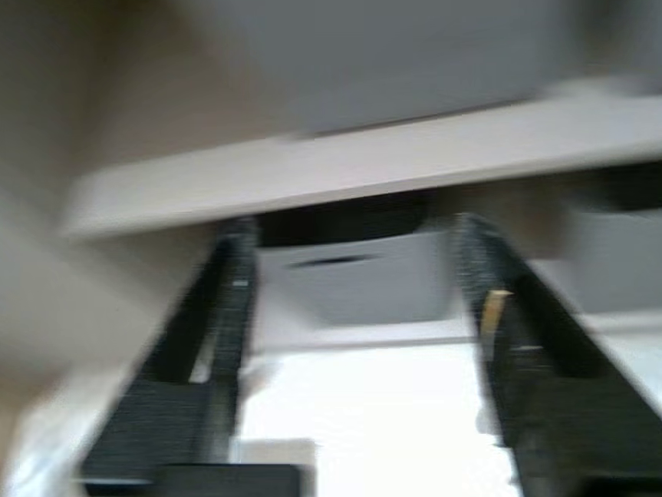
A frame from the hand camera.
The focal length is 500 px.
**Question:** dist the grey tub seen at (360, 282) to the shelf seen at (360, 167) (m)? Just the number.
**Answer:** 0.208

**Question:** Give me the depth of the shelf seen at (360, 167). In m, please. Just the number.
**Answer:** 0.398

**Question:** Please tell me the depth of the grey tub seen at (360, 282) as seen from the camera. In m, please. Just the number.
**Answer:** 0.577

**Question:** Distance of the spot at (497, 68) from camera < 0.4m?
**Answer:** Yes.

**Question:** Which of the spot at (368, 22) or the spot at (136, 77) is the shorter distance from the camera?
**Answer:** spot at (368, 22)

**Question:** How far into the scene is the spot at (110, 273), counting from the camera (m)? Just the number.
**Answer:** 0.528

